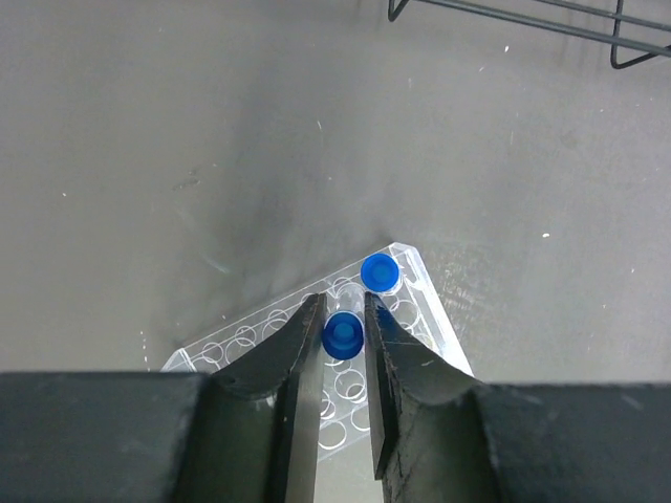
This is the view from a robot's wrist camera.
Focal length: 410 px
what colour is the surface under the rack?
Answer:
plain grey
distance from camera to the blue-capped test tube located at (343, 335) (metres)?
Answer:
0.134 m.
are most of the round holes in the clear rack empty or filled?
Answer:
most of the holes in the rack are empty.
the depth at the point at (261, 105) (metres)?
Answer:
0.208 m.
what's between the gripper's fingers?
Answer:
a clear tube with a blue cap
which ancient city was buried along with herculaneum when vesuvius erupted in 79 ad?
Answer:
pompeii was buried in that eruption.
